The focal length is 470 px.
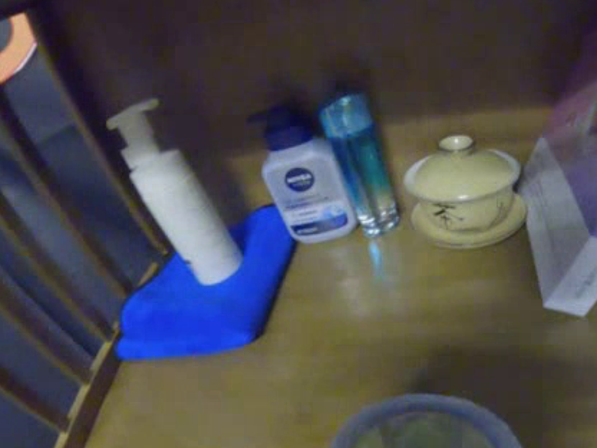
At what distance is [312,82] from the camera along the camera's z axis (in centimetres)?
36.4

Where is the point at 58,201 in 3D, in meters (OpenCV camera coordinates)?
(-0.199, -0.036, 0.354)

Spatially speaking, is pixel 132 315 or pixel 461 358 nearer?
pixel 461 358

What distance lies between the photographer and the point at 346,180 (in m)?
0.371

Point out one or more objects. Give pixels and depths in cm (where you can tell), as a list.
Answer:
- clear blue bottle (359, 157)
- small white bottle (304, 187): 37.6 cm
- white pump bottle (175, 198): 36.0 cm
- blue cloth (197, 305): 35.6 cm
- saucer (471, 240): 32.9 cm

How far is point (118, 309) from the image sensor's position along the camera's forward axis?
39.8 centimetres

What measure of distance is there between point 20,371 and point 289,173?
0.263 m

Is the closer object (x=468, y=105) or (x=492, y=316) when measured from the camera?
(x=492, y=316)

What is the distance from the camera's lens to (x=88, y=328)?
0.362 m

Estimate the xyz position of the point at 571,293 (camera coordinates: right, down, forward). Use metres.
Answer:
(0.159, 0.040, 0.240)

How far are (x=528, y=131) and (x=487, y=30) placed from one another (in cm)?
10.3

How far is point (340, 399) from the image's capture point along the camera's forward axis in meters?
0.258

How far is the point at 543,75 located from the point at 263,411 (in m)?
0.339

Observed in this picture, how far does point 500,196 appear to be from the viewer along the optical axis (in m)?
0.308

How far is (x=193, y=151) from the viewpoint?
42.4 centimetres

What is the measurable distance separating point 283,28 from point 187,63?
8.6 cm

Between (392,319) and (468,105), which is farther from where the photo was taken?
(468,105)

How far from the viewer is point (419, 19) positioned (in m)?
0.311
